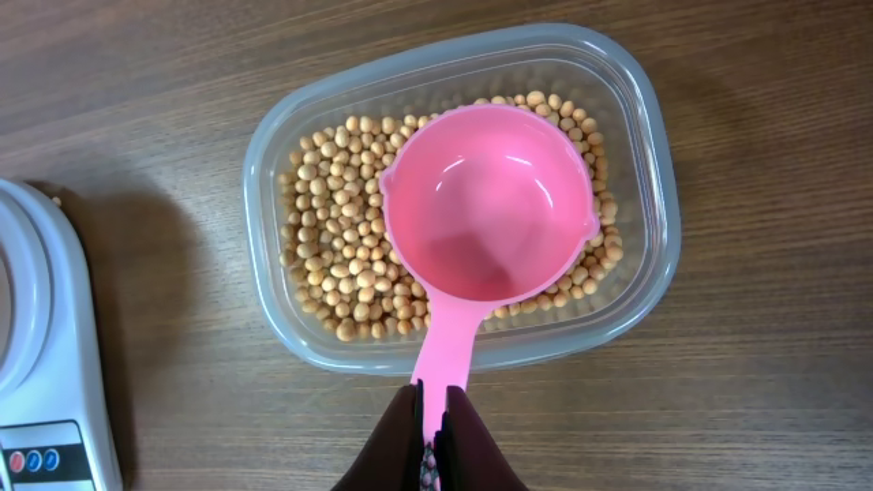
(1) Suppose someone pokes the scale at (56, 435) so it slides left in the picture; does it go toward the centre or away from the centre of the frame?
Solution: away from the centre
(2) Was the camera aimed too far left to have the scale at (56, 435) centred?
Solution: no
